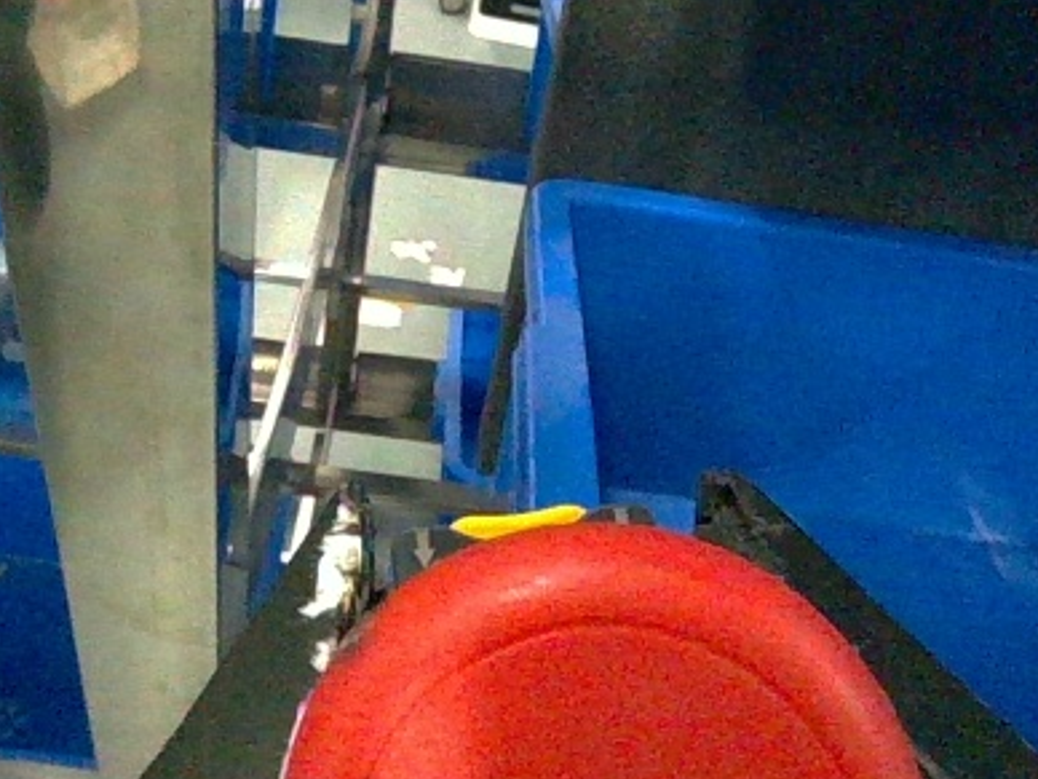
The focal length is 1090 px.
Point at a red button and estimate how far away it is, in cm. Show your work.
Location: (605, 718)
Endpoints: (303, 704), (889, 704)
Size in the image = 889 - 303 = 586 px
Actual size ≈ 3.4 cm
Distance = focal length * actual size / size in the image = 1090 * 3.4 / 586 = 6.3 cm
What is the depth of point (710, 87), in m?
0.455
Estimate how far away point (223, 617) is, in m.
0.242
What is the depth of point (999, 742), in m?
0.066
